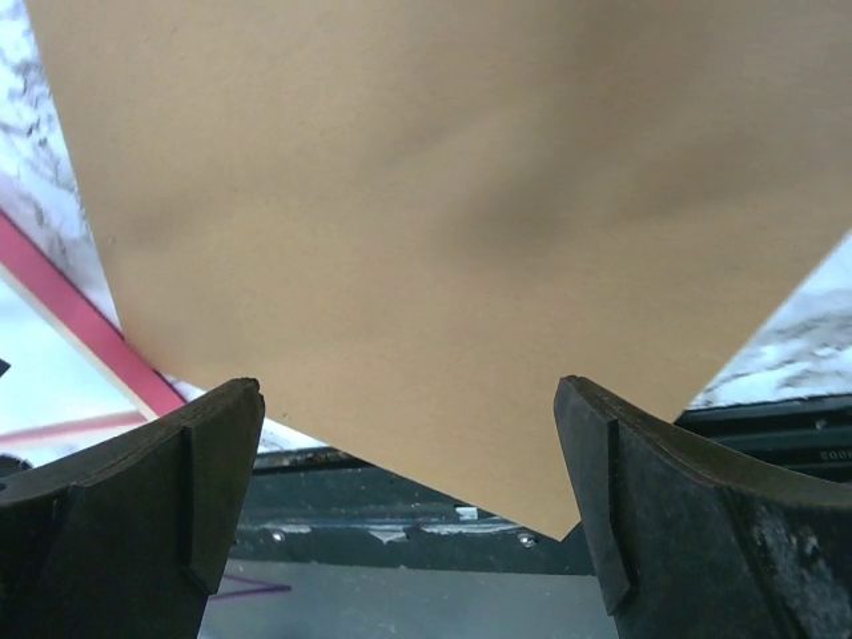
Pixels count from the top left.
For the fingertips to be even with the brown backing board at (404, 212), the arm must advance 8.6 cm.
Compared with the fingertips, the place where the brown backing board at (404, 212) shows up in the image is higher.
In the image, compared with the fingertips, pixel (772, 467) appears lower.
